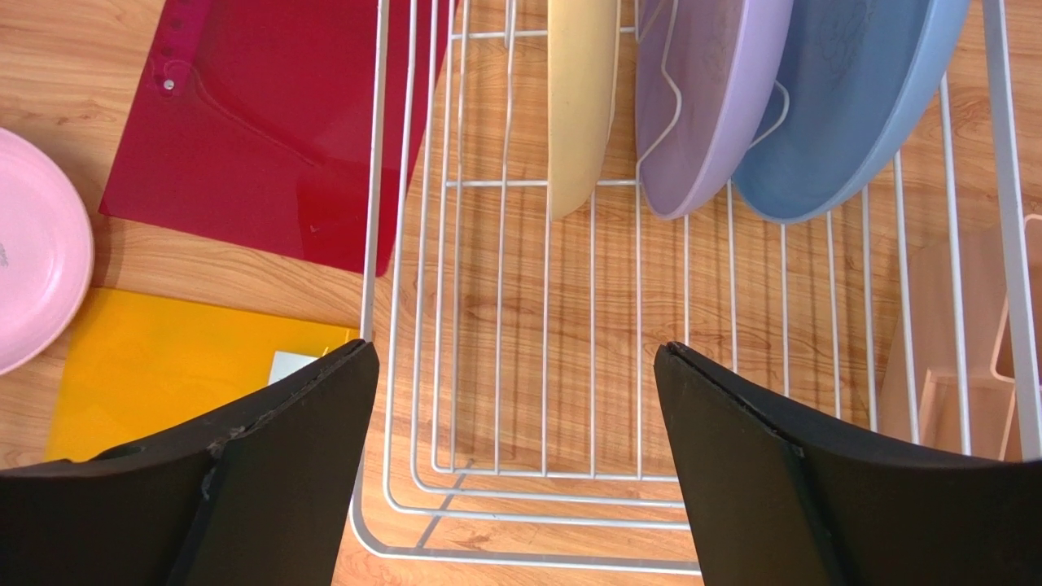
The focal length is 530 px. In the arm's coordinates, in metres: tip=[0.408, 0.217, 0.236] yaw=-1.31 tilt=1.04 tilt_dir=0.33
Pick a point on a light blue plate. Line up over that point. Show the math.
Light blue plate: pixel (843, 98)
Spot straight below the gripper: (550, 365)
Error right in the picture ≈ 0.141 m
Error up in the picture ≈ 0.117 m
Picture right, in the arm's axes = (cos(yaw), sin(yaw)) = (cos(-1.31), sin(-1.31)) = (0.258, -0.966)
Picture up, in the arm's axes = (-sin(yaw), cos(yaw)) = (0.966, 0.258)
Move = error right × picture right + error up × picture up = 0.141 × (0.258, -0.966) + 0.117 × (0.966, 0.258) = (0.149, -0.106) m
Target = tip + move = (0.408, 0.217) + (0.149, -0.106) = (0.557, 0.111) m
Length of the move = √(0.149² + (-0.106)²) = 0.183 m
Lined up to begin with (within 0.02 m)? 0.183 ≥ 0.02, so no
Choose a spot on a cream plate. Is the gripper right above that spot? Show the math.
Cream plate: pixel (578, 98)
Spot straight below the gripper: (550, 365)
Error right in the picture ≈ 0.021 m
Error up in the picture ≈ 0.099 m
Picture right, in the arm's axes = (cos(yaw), sin(yaw)) = (cos(-1.31), sin(-1.31)) = (0.258, -0.966)
Picture up, in the arm's axes = (-sin(yaw), cos(yaw)) = (0.966, 0.258)
Move = error right × picture right + error up × picture up = 0.021 × (0.258, -0.966) + 0.099 × (0.966, 0.258) = (0.101, 0.005) m
Target = tip + move = (0.408, 0.217) + (0.101, 0.005) = (0.509, 0.222) m
Length of the move = √(0.101² + 0.005²) = 0.101 m
Lined up (within 0.02 m)? 0.101 ≥ 0.02, so no
